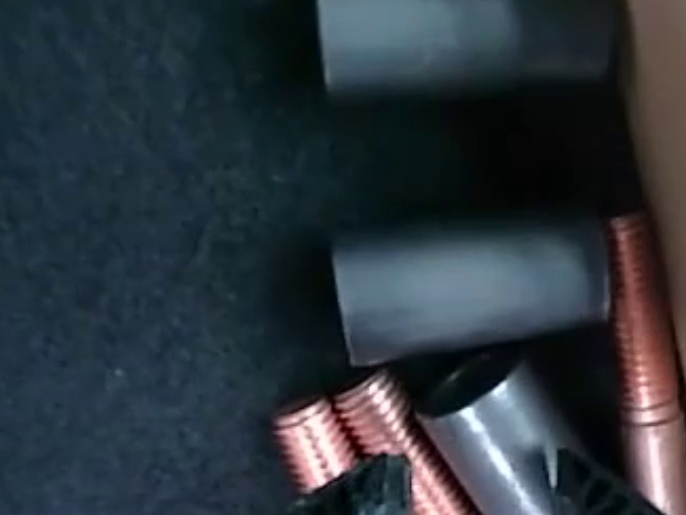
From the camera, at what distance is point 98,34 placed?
5.69 inches

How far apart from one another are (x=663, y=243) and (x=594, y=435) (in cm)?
3.9

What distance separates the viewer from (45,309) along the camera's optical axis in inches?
5.97

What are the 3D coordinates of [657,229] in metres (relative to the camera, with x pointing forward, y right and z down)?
(0.145, 0.049, -0.005)

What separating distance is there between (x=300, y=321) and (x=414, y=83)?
0.043 metres

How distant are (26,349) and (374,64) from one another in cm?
6.9

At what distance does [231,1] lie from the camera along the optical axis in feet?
0.475

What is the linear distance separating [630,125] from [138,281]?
8.0 cm

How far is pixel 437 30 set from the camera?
5.17 inches

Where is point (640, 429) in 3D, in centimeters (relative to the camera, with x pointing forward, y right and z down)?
(15.3, 4.9, 2.8)

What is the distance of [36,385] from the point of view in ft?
0.504

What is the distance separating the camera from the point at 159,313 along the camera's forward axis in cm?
15.3

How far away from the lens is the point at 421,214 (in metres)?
0.152

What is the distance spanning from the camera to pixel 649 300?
14.7 centimetres

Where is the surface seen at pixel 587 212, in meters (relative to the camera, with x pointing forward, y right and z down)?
(0.145, 0.038, -0.007)

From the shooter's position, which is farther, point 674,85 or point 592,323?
point 592,323

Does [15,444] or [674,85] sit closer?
[674,85]

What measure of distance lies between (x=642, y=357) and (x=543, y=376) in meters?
0.018

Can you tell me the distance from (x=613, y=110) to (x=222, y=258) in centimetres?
6.6

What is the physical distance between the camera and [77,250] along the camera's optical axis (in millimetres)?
150
